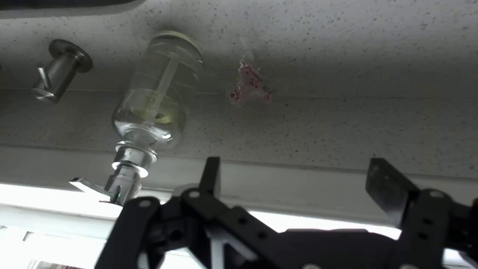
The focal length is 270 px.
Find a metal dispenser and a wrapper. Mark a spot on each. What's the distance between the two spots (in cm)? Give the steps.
Metal dispenser: pixel (61, 71), depth ≈ 34.4 cm
Wrapper: pixel (251, 80), depth ≈ 31.5 cm
Offset in the image plane ≈ 23.8 cm
Depth offset = 34.4 - 31.5 = 2.9 cm
Distance = √(offset in the image plane² + depth offset²) = √(23.8² + 2.9²) = 24.0 cm
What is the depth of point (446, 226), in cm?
8.8
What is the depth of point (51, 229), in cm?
42.5
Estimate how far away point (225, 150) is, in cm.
33.6
